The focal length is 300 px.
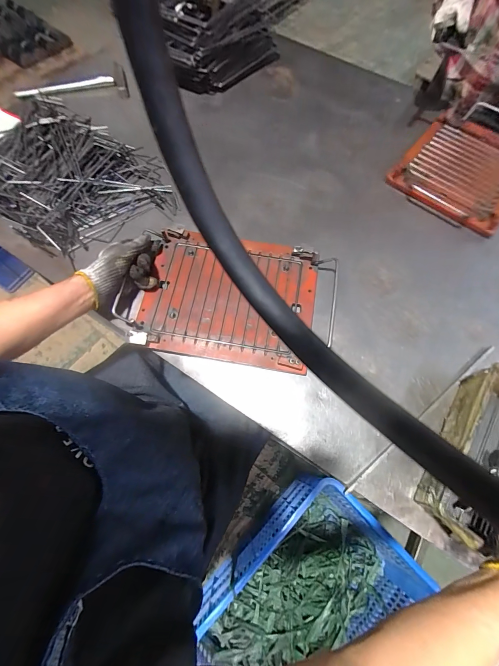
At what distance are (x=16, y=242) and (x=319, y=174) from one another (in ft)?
2.086

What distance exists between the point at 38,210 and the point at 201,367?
423mm

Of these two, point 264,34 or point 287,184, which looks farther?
point 264,34

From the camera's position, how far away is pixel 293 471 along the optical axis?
3.538ft

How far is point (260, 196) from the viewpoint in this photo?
63.3cm

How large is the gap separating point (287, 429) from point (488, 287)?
47.2 cm

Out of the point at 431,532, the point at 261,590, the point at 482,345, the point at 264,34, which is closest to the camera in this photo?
the point at 431,532

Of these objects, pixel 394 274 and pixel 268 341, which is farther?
pixel 394 274

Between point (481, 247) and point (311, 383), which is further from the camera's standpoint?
point (481, 247)

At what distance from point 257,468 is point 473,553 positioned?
757mm

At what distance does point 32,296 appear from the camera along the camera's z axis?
42.6cm

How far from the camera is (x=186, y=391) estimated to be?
709 mm

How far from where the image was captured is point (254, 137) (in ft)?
2.272

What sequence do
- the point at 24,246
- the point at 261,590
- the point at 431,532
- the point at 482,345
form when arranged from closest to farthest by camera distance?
the point at 431,532, the point at 482,345, the point at 24,246, the point at 261,590

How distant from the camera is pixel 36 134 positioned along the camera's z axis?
63.3 cm

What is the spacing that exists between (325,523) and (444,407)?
2.391ft

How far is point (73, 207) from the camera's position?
1.857ft

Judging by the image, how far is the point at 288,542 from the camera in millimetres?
944

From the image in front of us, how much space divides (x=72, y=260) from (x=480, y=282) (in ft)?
2.587

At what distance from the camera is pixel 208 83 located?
746 mm

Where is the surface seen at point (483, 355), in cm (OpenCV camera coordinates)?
(40.3, 3.9, 51.1)

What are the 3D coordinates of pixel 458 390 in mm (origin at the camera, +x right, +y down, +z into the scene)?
(341, 94, 484)

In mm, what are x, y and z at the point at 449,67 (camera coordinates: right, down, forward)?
(505, -669, 748)
